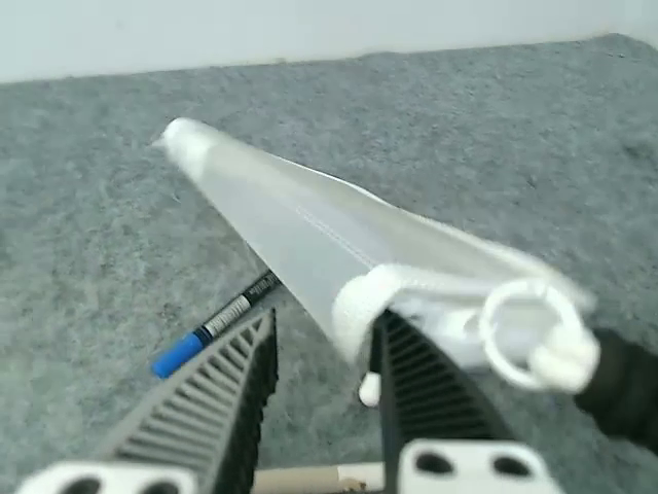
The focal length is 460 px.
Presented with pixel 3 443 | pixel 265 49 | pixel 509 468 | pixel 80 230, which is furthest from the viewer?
pixel 265 49

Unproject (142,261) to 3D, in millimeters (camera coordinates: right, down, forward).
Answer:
(-114, 6, 287)

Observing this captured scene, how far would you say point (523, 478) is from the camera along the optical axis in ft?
0.231

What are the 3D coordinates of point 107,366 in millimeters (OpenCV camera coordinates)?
(-114, 60, 242)

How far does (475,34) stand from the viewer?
1.748ft

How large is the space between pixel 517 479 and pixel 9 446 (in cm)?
23.4

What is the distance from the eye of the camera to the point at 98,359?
9.62 inches

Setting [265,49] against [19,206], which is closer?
[19,206]

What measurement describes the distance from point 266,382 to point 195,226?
21.3cm

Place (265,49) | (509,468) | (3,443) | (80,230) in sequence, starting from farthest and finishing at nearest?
(265,49) → (80,230) → (3,443) → (509,468)

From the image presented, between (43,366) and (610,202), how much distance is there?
0.387 m

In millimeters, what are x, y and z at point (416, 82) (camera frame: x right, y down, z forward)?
(86, -162, 446)

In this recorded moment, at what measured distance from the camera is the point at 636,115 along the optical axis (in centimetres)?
43.2

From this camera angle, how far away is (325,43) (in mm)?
489

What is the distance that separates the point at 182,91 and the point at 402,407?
1.305 ft

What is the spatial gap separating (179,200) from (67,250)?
7.6cm

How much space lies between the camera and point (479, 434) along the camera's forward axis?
0.261ft

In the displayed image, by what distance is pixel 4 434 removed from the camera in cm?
21.7

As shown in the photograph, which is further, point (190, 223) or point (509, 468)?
point (190, 223)

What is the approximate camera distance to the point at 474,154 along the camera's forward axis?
380 mm

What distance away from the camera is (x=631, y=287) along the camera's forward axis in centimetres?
29.9

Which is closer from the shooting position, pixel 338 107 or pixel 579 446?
pixel 579 446
